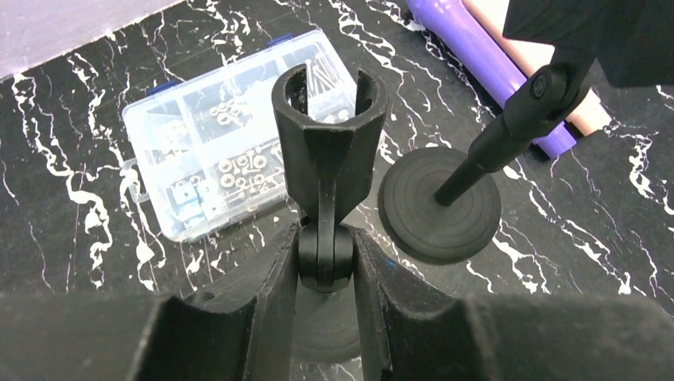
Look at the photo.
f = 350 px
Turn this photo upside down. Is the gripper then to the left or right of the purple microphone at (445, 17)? right
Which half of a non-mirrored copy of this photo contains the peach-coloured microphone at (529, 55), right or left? right
